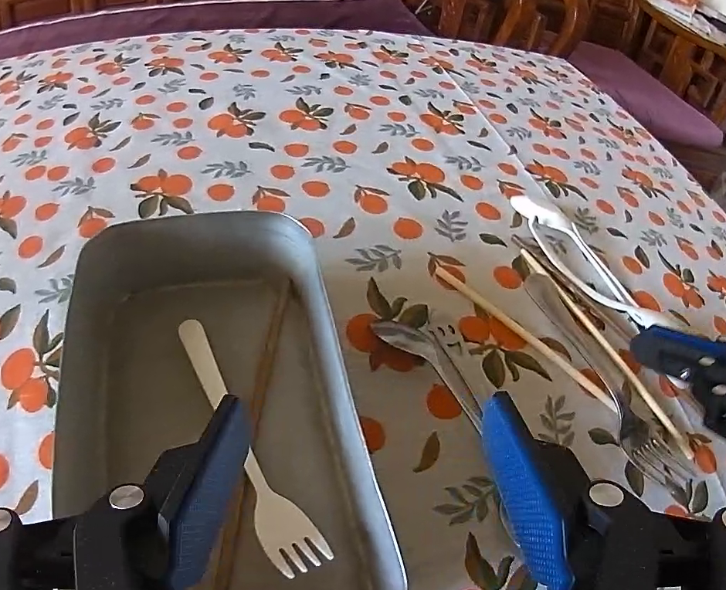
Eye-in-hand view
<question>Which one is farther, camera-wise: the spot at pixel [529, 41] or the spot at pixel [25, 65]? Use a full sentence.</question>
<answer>Between the spot at pixel [529, 41] and the spot at pixel [25, 65], the more distant from the lens is the spot at pixel [529, 41].</answer>
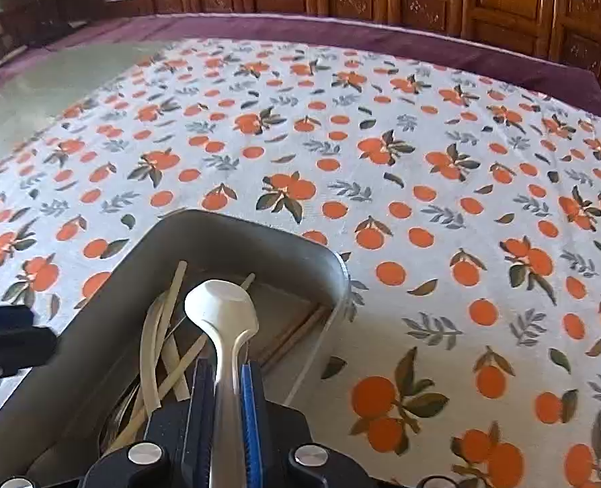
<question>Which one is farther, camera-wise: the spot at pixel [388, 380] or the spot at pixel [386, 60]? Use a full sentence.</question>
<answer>Between the spot at pixel [388, 380] and the spot at pixel [386, 60], the more distant from the lens is the spot at pixel [386, 60].</answer>
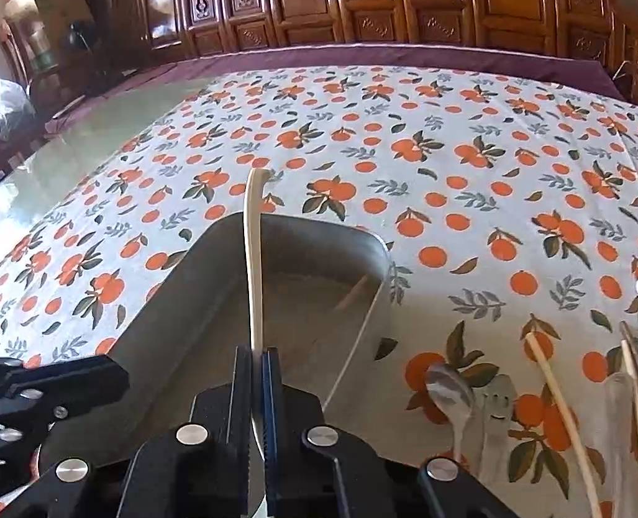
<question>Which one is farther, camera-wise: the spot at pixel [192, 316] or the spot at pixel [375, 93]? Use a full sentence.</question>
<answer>Between the spot at pixel [192, 316] and the spot at pixel [375, 93], the more distant from the lens is the spot at pixel [375, 93].</answer>
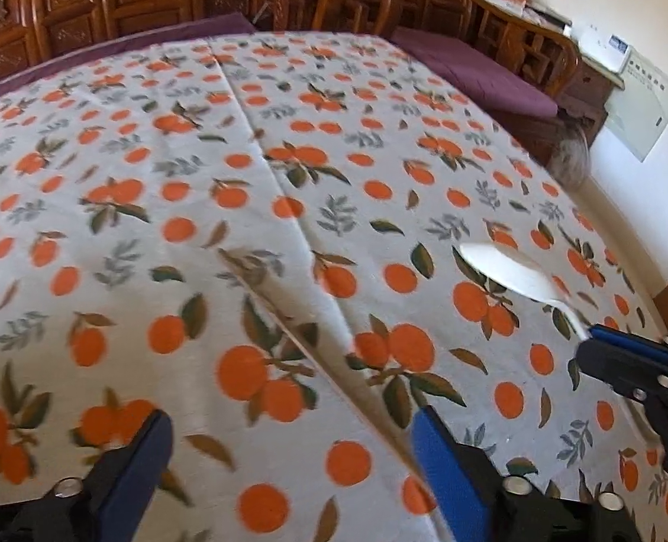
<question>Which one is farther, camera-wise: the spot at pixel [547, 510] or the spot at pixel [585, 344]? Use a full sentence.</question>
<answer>Between the spot at pixel [547, 510] and the spot at pixel [585, 344], the more distant from the lens is the spot at pixel [585, 344].</answer>
